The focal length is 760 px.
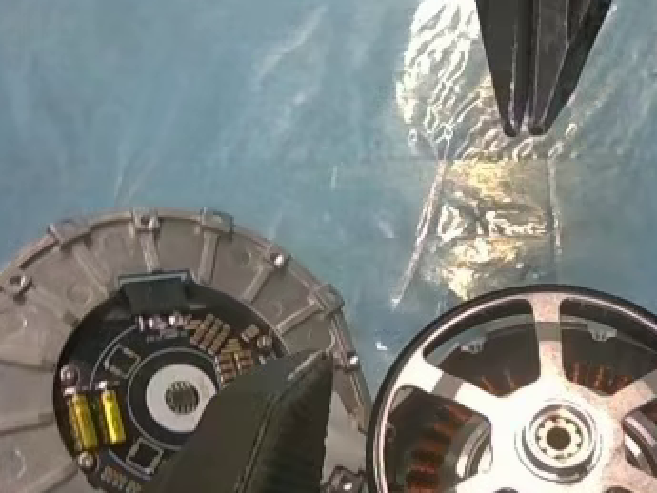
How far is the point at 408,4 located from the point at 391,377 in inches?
10.35

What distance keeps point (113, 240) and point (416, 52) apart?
0.223 metres

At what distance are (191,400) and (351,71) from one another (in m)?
0.224

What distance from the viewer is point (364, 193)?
0.967 ft

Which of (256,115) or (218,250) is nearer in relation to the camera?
(218,250)

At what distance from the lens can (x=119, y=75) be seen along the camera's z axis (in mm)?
386

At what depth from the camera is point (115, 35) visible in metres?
0.413

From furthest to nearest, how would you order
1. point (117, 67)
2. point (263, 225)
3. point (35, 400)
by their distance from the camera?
point (117, 67) > point (263, 225) > point (35, 400)

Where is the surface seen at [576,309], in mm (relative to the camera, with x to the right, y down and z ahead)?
(63, 16, 183)

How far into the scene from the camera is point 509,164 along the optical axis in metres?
0.290

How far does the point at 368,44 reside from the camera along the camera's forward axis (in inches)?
14.51

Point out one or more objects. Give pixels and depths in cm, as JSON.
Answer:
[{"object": "lid", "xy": [33, 396], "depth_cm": 15.9}, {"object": "spoked rotor", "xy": [558, 440], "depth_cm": 16.3}]

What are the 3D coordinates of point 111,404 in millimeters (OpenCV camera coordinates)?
(-45, 34, 162)

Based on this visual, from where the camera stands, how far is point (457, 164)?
296 mm

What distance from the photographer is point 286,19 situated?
15.65 inches

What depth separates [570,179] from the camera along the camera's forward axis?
0.915ft

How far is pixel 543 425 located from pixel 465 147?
0.159 meters

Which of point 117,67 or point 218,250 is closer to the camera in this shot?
point 218,250
